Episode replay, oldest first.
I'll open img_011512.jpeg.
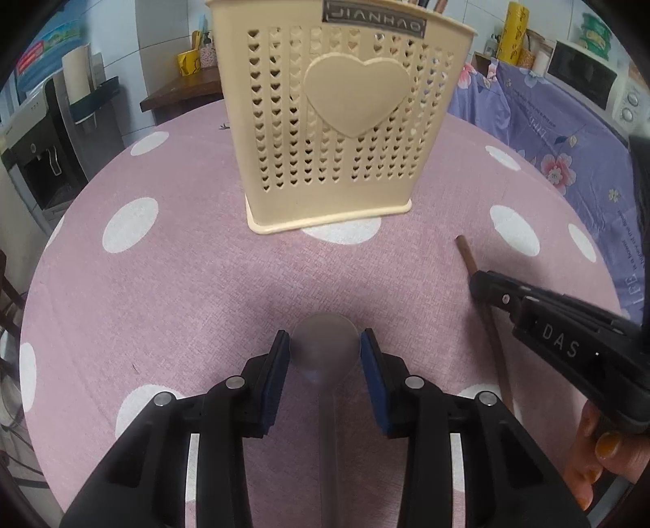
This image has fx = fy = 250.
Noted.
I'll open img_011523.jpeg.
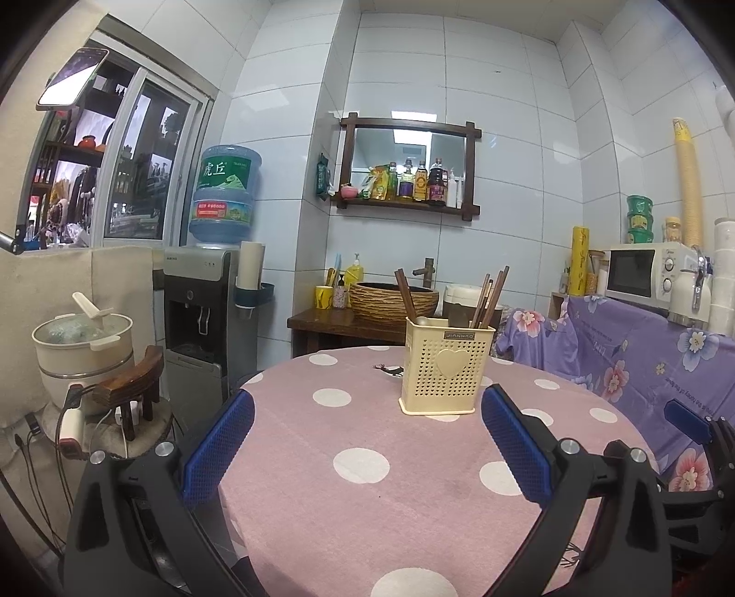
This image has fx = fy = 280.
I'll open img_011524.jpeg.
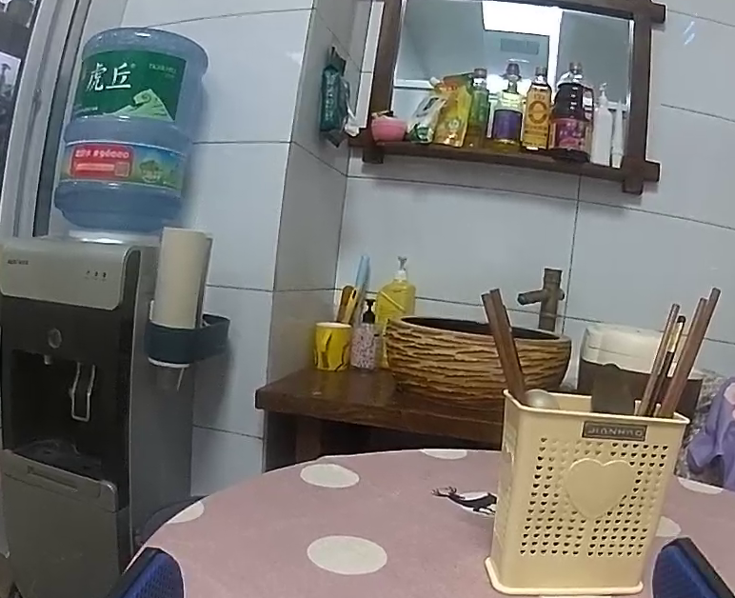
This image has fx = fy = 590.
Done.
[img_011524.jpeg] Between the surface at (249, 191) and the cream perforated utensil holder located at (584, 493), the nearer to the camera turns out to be the cream perforated utensil holder located at (584, 493).
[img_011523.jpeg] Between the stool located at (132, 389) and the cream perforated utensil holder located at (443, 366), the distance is 53.9cm.
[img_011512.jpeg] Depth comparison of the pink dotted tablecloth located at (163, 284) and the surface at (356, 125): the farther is the pink dotted tablecloth located at (163, 284).
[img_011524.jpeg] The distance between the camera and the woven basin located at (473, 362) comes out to 101.7cm.
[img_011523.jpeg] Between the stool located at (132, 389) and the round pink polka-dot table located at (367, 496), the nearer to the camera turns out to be the round pink polka-dot table.
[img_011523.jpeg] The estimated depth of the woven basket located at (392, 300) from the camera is 103.4cm.
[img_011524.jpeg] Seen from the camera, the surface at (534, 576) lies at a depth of 40.3cm.
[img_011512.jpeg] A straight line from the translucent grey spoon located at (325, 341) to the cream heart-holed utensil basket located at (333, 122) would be 11.3cm long.
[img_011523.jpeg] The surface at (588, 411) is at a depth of 41.5cm.
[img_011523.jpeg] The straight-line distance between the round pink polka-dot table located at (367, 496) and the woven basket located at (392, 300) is 82.1cm.
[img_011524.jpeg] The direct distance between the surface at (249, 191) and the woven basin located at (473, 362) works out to 54.9cm.
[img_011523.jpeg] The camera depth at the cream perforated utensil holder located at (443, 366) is 42.5cm.
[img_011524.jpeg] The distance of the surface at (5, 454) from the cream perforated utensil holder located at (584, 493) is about 106.2cm.
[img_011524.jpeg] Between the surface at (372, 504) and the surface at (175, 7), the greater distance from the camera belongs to the surface at (175, 7).
